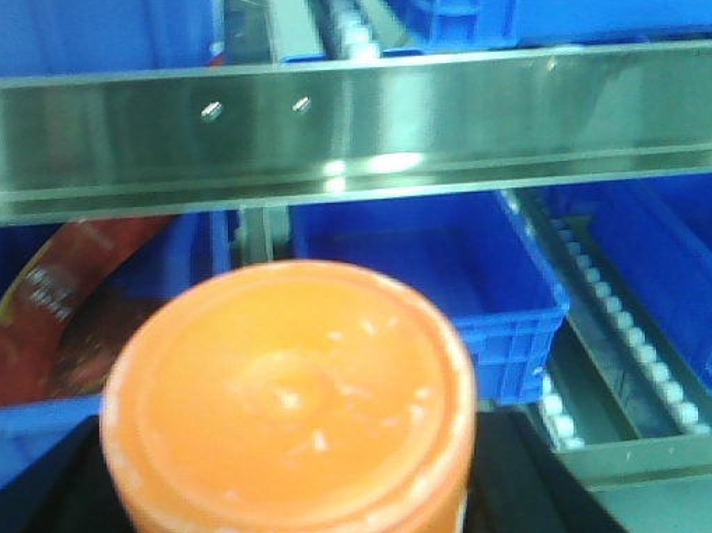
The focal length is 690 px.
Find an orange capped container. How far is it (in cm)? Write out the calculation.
Pixel: (287, 404)
Edges: (102, 444), (473, 444)
Apparent size = 473 - 102 = 371 px
Actual size ≈ 4.7 cm
Depth = focal length × actual size / apparent size = 690 × 4.7 / 371 = 8.7 cm
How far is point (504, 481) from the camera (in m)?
0.090
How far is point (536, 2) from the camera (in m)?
0.469
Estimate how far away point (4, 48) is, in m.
0.407
